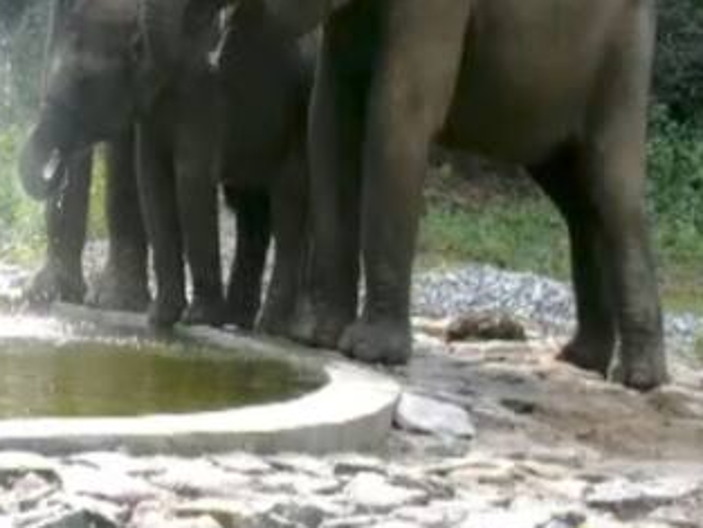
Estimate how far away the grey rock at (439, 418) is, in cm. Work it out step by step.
Edge pixels: (395, 408), (475, 428)
True span ≈ 25.1 cm
Span in the image = sqrt((475 - 395)^2 + (428 - 408)^2) = 82 px
Focal length ≈ 2790 px
Distance = focal length * true span / span in the image = 2790 * 25.1 / 82 = 854.0 cm
